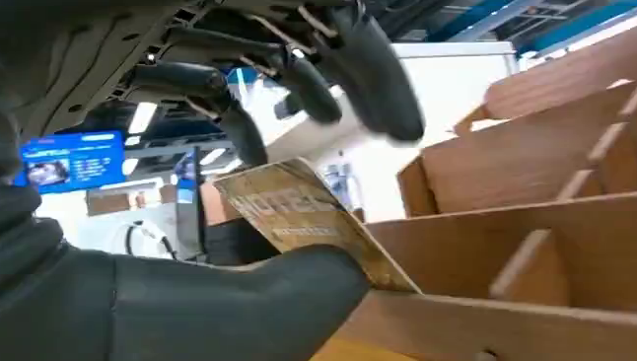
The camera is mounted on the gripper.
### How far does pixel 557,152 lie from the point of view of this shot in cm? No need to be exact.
16 cm

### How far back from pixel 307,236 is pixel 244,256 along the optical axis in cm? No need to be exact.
93 cm

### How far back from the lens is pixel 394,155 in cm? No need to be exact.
73 cm

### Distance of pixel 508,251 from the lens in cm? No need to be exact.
11 cm

